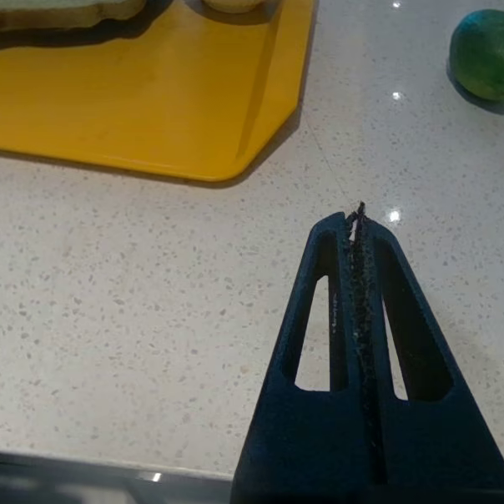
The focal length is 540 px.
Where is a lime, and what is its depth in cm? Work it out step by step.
Location: (493, 59)
Opposite edges: (487, 100), (500, 11)
Size in pixels = sqrt((500 - 487)**2 + (100 - 11)**2) = 90 px
Actual size ~ 6.7 cm
Distance from the camera = focal length * actual size / size in pixels = 540 * 6.7 / 90 = 40.2 cm
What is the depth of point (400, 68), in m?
0.459
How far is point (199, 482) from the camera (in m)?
0.285
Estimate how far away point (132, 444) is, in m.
0.289
